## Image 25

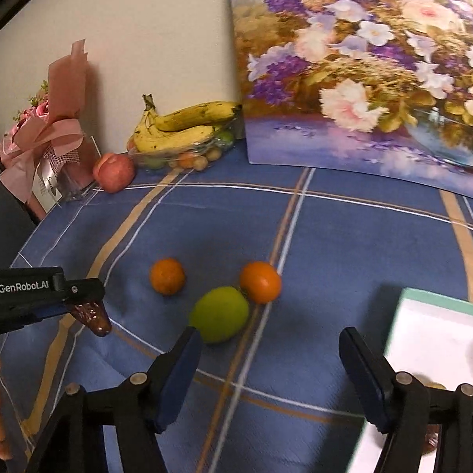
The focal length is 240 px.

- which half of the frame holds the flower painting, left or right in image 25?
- Right
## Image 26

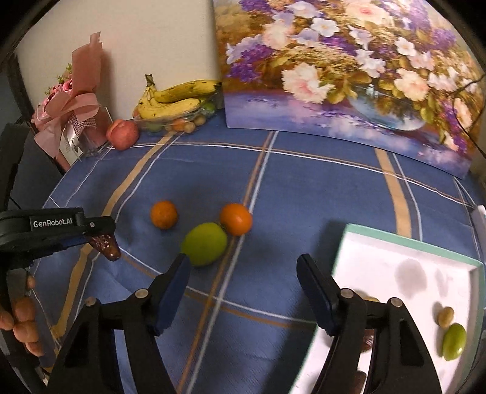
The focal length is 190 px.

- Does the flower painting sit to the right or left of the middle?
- Right
